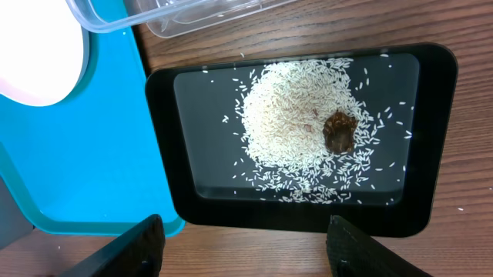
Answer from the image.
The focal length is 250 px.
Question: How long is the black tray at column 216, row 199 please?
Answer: ~27.4 centimeters

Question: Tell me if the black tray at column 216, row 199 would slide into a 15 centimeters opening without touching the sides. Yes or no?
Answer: no

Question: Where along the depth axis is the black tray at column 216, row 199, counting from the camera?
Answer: ~33.0 centimeters

